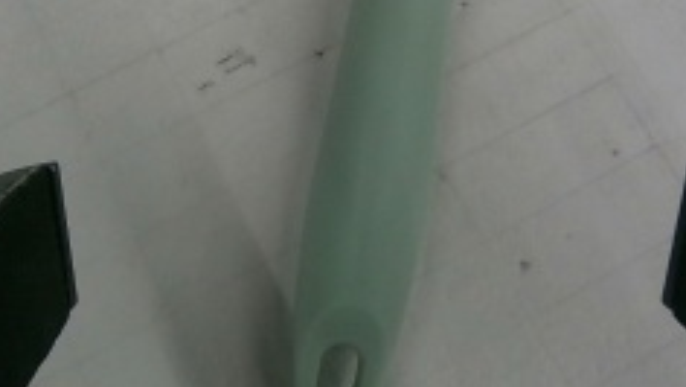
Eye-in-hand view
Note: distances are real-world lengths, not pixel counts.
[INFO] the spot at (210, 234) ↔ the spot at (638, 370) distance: 100 mm
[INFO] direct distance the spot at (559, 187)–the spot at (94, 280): 110 mm
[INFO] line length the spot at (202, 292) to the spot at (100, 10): 75 mm
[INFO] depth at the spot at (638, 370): 146 mm
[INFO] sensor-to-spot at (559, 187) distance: 152 mm
